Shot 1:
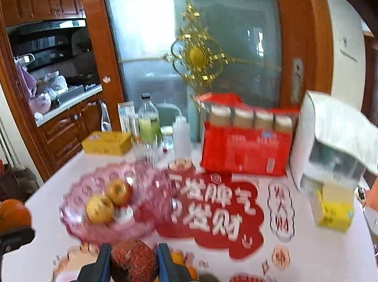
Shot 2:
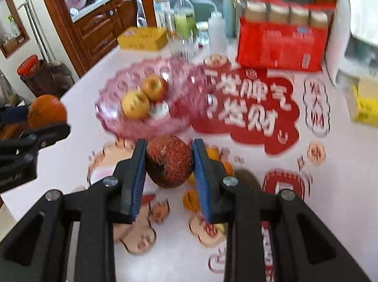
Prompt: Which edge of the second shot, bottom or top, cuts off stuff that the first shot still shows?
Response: Top.

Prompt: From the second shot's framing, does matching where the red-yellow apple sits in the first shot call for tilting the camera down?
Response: No.

